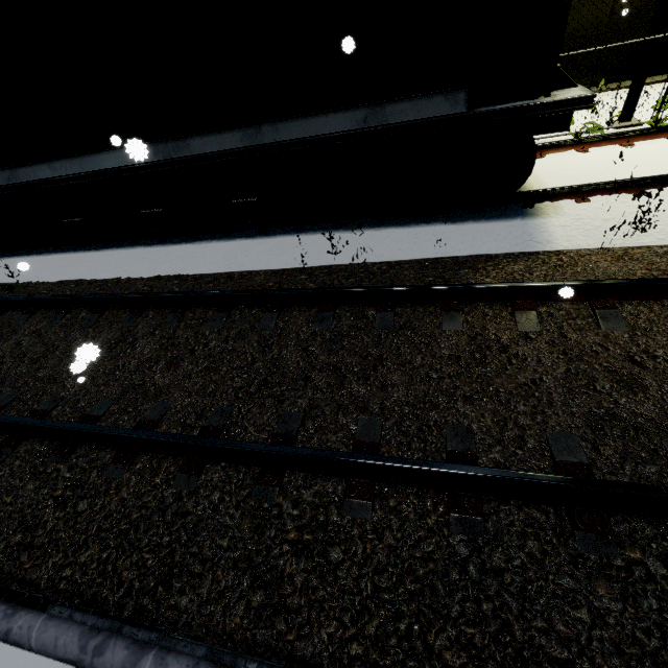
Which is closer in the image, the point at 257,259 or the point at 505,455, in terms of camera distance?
the point at 505,455

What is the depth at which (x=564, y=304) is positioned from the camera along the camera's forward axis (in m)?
3.47

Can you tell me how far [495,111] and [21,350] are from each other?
7.03 m

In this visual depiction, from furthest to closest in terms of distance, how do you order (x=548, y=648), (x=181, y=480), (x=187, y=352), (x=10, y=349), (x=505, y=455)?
1. (x=10, y=349)
2. (x=187, y=352)
3. (x=181, y=480)
4. (x=505, y=455)
5. (x=548, y=648)

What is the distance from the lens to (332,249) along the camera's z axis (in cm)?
490

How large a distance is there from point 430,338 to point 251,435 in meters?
2.01

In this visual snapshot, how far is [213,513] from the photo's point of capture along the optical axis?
2555 millimetres

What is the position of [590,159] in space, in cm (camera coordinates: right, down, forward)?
(451, -308, 588)

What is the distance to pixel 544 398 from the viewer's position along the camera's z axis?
276cm

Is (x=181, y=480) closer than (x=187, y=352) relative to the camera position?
Yes

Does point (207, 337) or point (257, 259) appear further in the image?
point (257, 259)

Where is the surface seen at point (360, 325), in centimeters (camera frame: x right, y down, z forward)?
(30, -10, 381)

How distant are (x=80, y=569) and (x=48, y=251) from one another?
24.5ft

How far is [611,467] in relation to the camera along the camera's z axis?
228 cm

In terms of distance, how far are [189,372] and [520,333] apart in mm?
3527

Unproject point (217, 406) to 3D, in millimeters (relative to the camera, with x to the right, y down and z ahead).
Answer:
(-1153, 719, 3309)

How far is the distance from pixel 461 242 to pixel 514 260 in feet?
2.46

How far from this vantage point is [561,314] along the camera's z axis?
338 centimetres

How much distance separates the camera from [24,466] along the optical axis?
319cm

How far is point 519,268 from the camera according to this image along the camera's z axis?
411cm

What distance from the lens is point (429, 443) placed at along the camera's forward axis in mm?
2641

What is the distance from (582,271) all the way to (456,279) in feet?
4.49

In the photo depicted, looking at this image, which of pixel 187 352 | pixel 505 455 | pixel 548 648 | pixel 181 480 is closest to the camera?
pixel 548 648
